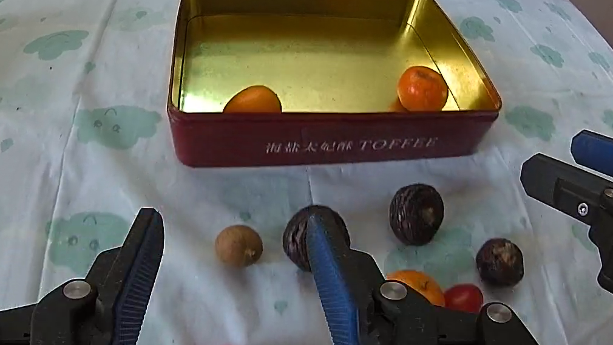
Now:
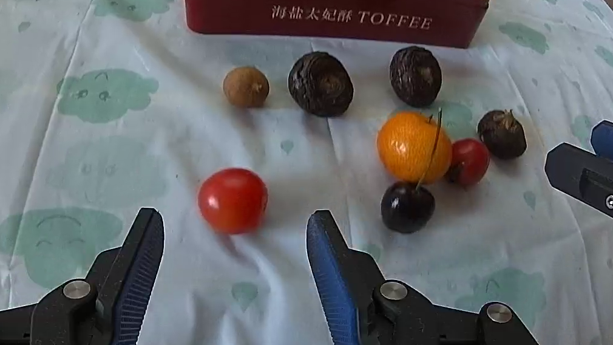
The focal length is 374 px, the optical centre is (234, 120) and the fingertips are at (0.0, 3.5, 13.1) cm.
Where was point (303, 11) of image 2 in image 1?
[300, 145]
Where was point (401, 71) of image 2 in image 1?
[402, 217]
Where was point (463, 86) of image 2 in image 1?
[465, 207]
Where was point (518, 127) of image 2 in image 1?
[517, 257]
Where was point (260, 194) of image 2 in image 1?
out of view
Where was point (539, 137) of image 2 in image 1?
[538, 249]
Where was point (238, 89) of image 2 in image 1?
[230, 253]
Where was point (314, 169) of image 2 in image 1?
[307, 330]
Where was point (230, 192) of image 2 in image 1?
out of view
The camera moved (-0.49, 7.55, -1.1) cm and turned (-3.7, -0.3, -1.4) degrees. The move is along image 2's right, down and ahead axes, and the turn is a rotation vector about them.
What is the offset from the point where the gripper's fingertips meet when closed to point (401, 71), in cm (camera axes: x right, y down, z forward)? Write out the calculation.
In image 1: (402, 217)
Lens distortion: too large to triangulate
Depth by eye ≈ 21.1 cm
Right of the camera ≈ 10.2 cm
Down from the camera ≈ -3.0 cm
From the fingertips = (right, down, depth) − fingertips = (10.2, -3.0, 21.1) − (0.0, 3.5, 13.1) = (10.2, -6.5, 8.0) cm
If I closed now, would that point be between the fingertips? no
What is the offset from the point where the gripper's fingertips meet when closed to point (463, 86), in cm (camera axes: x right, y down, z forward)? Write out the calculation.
In image 1: (465, 207)
Lens distortion: too large to triangulate
Depth by eye ≈ 23.6 cm
Right of the camera ≈ 16.8 cm
Down from the camera ≈ -2.5 cm
From the fingertips = (right, down, depth) − fingertips = (16.8, -2.5, 23.6) − (0.0, 3.5, 13.1) = (16.8, -6.0, 10.5) cm
If I closed now, would that point be between the fingertips? no
